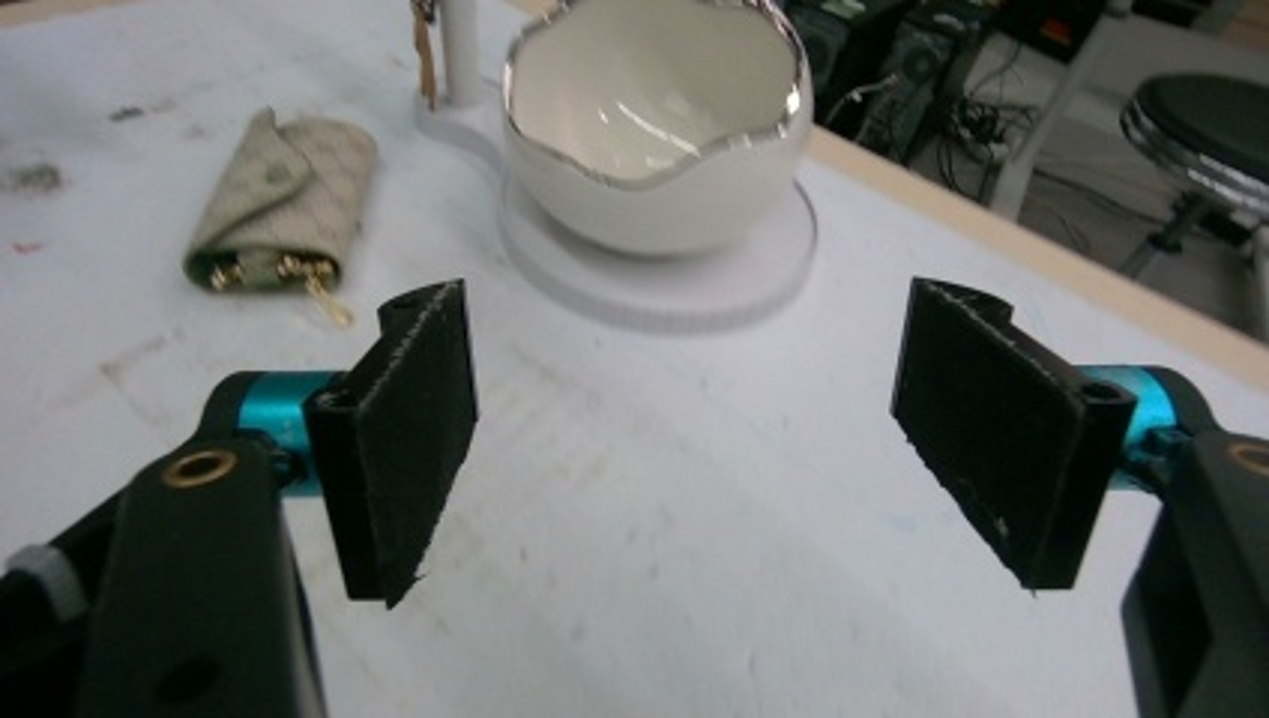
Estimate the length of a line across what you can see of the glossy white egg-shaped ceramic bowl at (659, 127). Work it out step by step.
Actual size ~ 12.2 cm
Edges: (504, 128), (806, 128)
Size in pixels = 806 - 504 = 302 px
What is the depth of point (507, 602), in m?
0.21
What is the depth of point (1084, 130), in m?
1.97
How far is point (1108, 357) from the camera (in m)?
0.32
